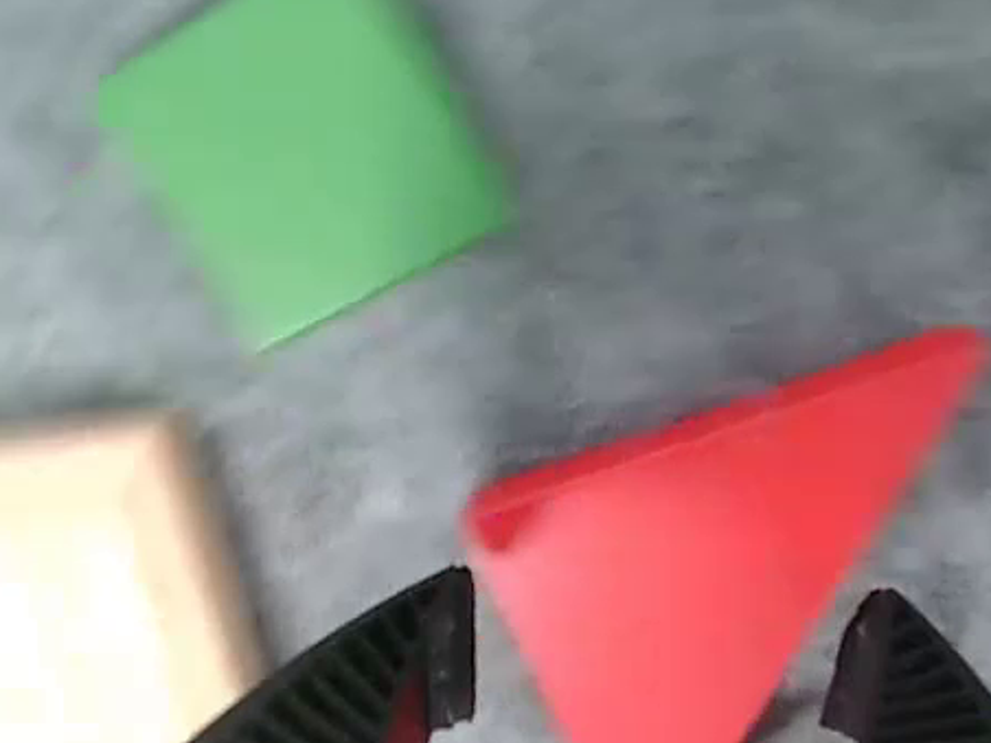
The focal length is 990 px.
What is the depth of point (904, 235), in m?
0.125
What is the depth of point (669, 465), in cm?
12.8
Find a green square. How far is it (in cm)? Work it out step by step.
Position in the image: (292, 123)
Endpoints: (178, 218), (439, 65)
Apparent span = sqrt((439 - 178)^2 + (218 - 65)^2) = 303 px
Real span: about 3.6 cm
Depth = focal length * real span / apparent span = 990 * 3.6 / 303 = 11.8 cm
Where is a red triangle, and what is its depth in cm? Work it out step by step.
Position in the image: (663, 564)
Endpoints: (573, 456), (816, 614)
Apparent span = sqrt((816 - 573)^2 + (614 - 456)^2) = 290 px
Real span: about 4.0 cm
Depth = focal length * real span / apparent span = 990 * 4.0 / 290 = 13.7 cm
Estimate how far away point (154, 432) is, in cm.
12.8
